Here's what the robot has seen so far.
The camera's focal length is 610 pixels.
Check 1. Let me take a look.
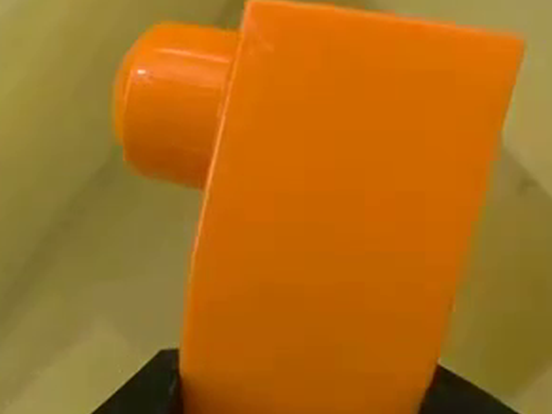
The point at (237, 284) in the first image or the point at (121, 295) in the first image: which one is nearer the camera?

The point at (237, 284) in the first image

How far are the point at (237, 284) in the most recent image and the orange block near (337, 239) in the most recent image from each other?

Around 1.5 centimetres

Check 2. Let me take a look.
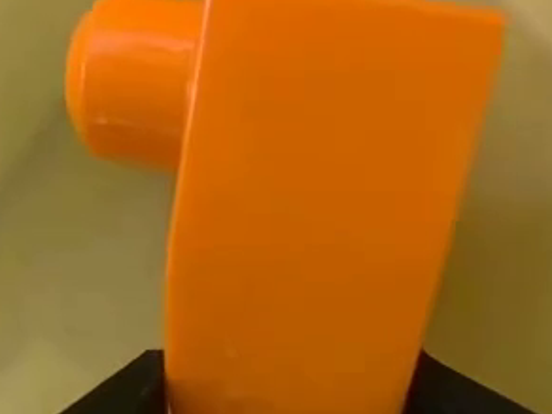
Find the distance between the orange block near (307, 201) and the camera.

Around 7.7 centimetres

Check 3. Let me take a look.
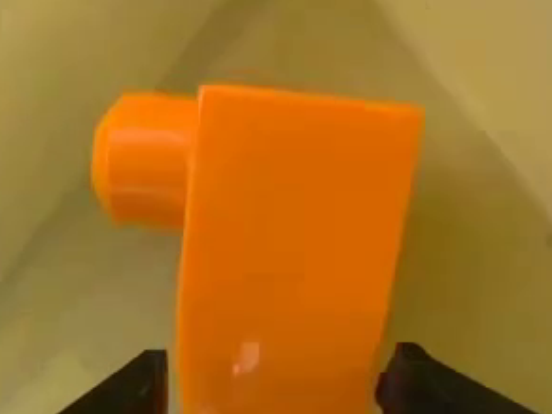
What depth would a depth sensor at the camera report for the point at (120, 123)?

Around 10.8 centimetres

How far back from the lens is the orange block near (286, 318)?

Around 10.1 centimetres

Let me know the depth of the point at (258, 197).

Around 9.7 centimetres

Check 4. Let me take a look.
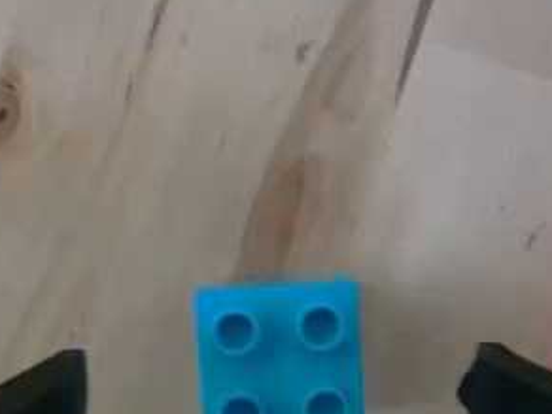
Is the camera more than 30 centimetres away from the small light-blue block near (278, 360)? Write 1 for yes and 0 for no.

0

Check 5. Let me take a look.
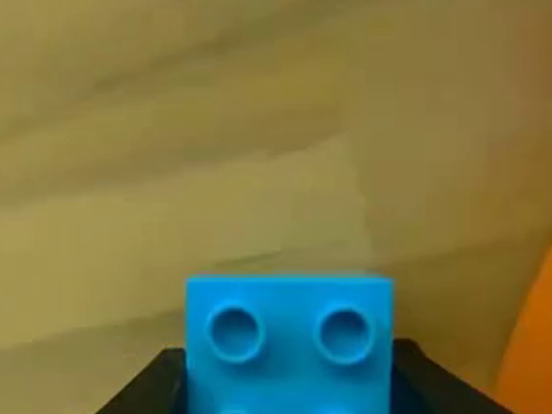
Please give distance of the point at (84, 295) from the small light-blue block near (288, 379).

Around 5.0 centimetres

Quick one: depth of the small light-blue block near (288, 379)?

Around 8.8 centimetres

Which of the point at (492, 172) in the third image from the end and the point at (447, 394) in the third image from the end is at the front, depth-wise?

The point at (447, 394) in the third image from the end

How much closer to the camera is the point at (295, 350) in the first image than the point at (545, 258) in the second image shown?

3.0 centimetres

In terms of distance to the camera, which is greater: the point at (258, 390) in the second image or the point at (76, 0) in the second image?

The point at (76, 0) in the second image

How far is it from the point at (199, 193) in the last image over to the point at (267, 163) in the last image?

Around 1.4 centimetres

